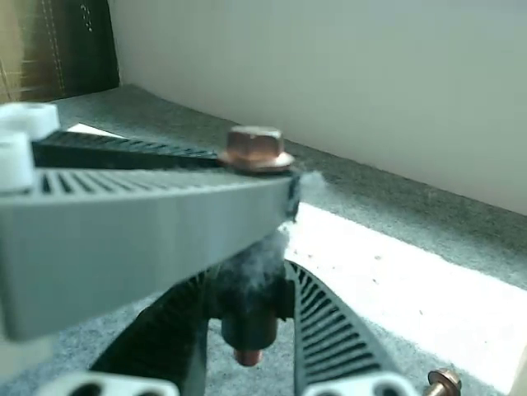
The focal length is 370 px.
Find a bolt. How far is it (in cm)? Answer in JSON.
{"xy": [445, 383], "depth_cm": 22.2}
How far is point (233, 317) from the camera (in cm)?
11.2
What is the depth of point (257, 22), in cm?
50.9
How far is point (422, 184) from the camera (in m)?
0.459
